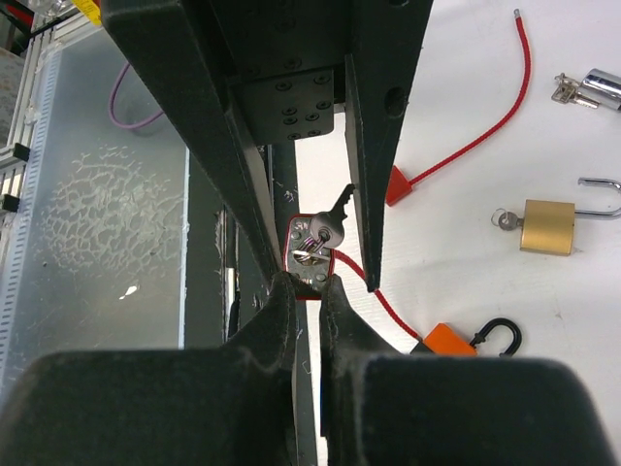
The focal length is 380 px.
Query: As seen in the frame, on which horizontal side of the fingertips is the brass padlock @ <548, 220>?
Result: right
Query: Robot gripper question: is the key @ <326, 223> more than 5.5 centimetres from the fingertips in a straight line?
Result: Nope.
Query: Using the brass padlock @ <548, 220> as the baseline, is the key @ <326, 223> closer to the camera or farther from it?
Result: closer
